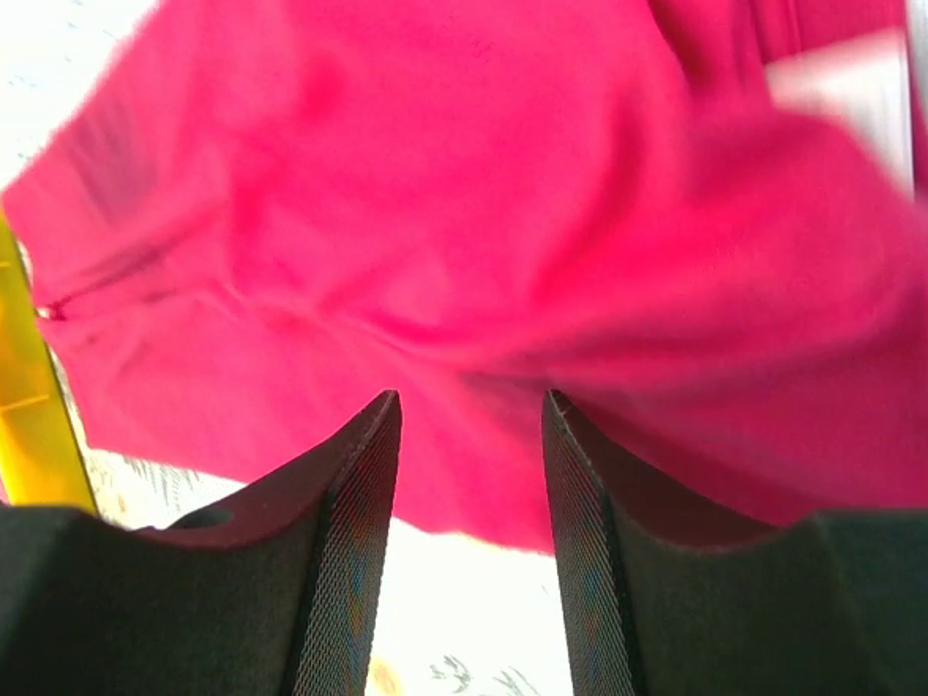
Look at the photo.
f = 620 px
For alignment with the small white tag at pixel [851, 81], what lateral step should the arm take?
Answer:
right 64 millimetres
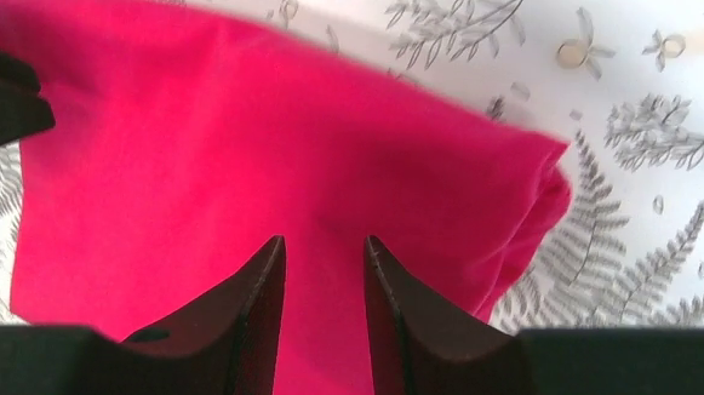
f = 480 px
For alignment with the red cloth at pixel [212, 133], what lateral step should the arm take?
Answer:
left 42 millimetres
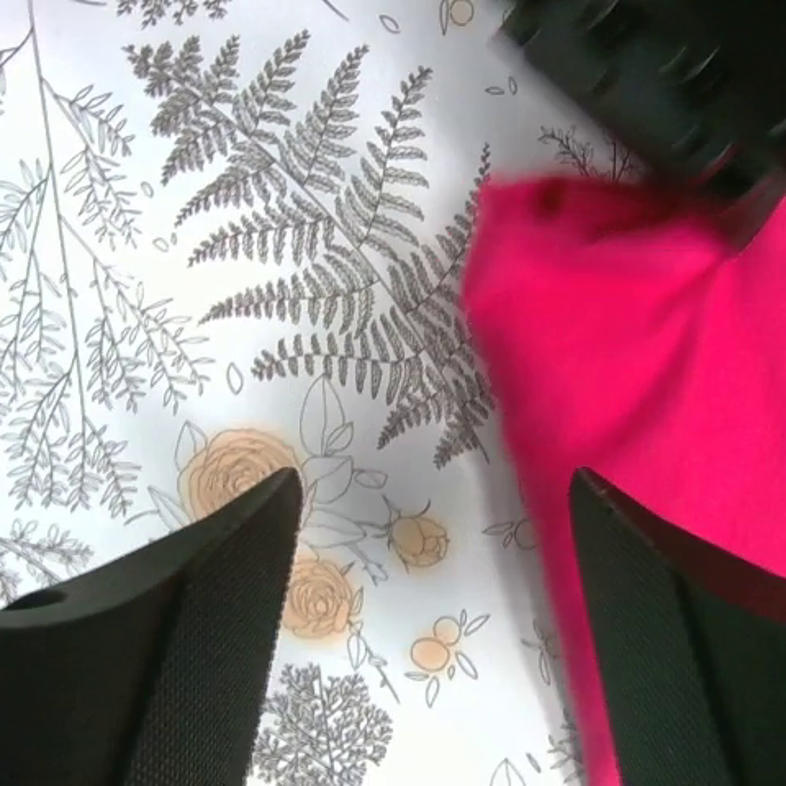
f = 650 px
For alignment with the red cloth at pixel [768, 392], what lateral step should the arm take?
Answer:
right 94 millimetres
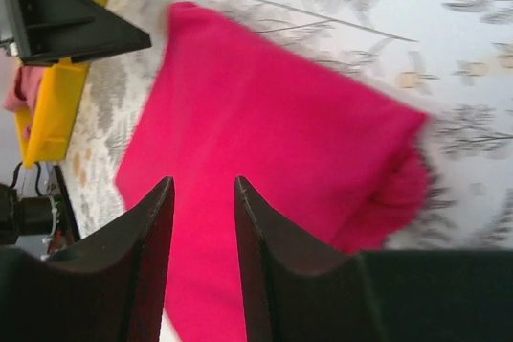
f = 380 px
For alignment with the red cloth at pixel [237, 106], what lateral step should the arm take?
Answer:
right 21 millimetres
